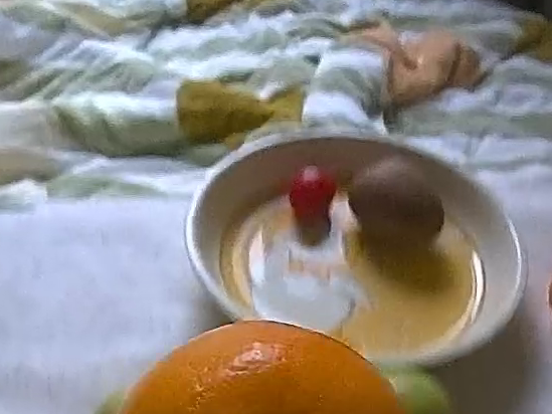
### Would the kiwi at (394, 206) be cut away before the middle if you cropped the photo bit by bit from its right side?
yes

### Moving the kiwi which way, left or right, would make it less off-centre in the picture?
left

